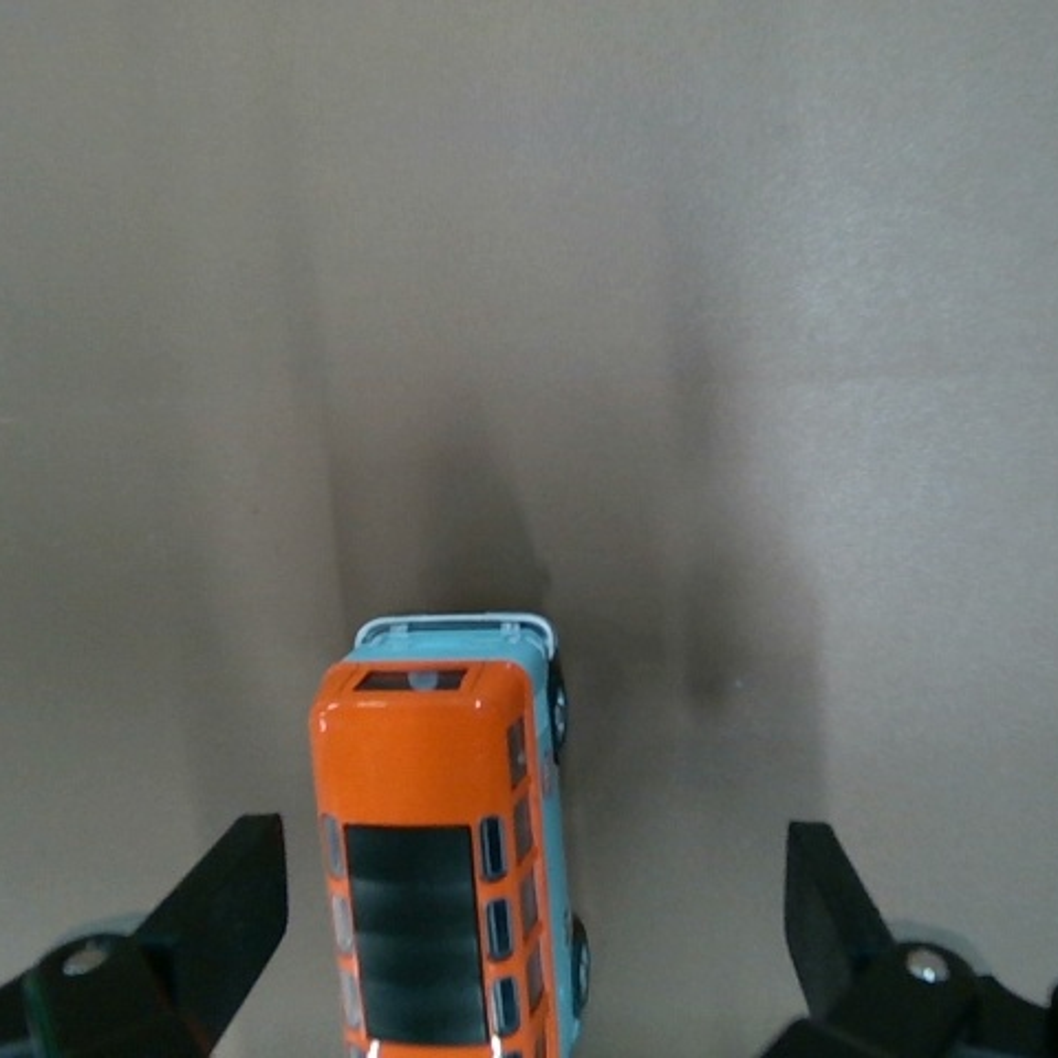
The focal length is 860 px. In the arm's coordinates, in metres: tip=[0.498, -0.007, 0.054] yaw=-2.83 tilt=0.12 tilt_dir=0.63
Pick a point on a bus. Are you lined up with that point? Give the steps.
Bus: at (441, 860)
Spot straight below the gripper: (559, 799)
Offset right in the image ≈ -0.019 m
Offset up in the image ≈ -0.002 m
Image right, in the arm's axes = (cos(yaw), sin(yaw)) = (cos(-2.83), sin(-2.83)) = (-0.952, -0.307)
Image up, in the arm's axes = (-sin(yaw), cos(yaw)) = (0.307, -0.952)
Move = offset right · image right + offset up · image up = -0.019 · (-0.952, -0.307) + (-0.002) · (0.307, -0.952) = (0.017, 0.008) m
New position = tip + move = (0.498, -0.007) + (0.017, 0.008) = (0.515, 0.001) m
Length of the move = √(0.017² + 0.008²) = 0.019 m
Lined up (within 0.02 m)? 0.019 < 0.02, so yes
